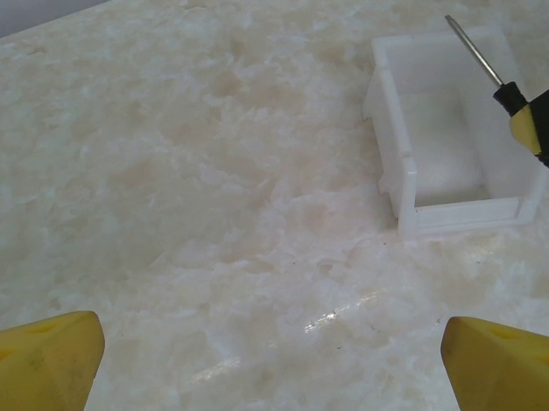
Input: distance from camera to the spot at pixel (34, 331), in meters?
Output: 0.076m.
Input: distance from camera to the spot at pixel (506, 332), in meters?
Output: 0.082m.
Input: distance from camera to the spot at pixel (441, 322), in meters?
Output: 0.311m.
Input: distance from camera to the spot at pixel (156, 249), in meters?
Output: 0.345m.
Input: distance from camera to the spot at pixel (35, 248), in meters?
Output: 0.349m.
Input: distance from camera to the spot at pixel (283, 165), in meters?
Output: 0.370m.
